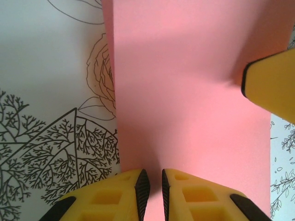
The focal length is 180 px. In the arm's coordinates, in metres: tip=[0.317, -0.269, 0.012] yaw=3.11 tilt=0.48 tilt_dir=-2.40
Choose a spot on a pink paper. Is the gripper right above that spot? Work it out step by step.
Pink paper: at (184, 92)
Where the gripper would land: (152, 176)
Gap right in the picture: about 0.017 m
Gap up in the picture: about 0.044 m
Picture right, in the arm's axes = (cos(yaw), sin(yaw)) = (cos(3.11), sin(3.11)) = (-1.000, 0.032)
Picture up, in the arm's axes = (-sin(yaw), cos(yaw)) = (-0.032, -1.000)
Move = gap right * picture right + gap up * picture up = 0.017 * (-1.000, 0.032) + 0.044 * (-0.032, -1.000) = (-0.018, -0.043) m
Target = tip + move = (0.317, -0.269) + (-0.018, -0.043) = (0.299, -0.312) m
Distance to move = sqrt((-0.018)^2 + (-0.043)^2) = 0.047 m
Lined up (within 0.02 m)? 0.047 >= 0.02, so no
